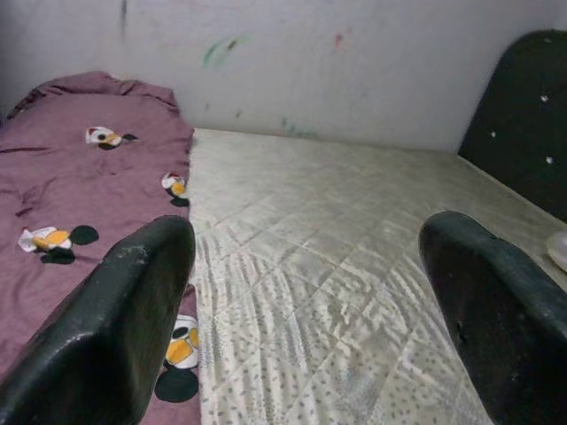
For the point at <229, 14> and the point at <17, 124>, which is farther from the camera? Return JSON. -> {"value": "point at <229, 14>"}
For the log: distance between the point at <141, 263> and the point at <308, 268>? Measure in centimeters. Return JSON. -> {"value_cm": 69.8}
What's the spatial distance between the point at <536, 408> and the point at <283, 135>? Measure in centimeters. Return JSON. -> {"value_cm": 142.8}
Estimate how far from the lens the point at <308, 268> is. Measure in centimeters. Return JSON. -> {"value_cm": 75.5}
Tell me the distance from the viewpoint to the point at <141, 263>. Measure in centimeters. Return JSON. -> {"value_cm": 7.1}
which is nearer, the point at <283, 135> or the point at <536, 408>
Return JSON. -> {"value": "point at <536, 408>"}
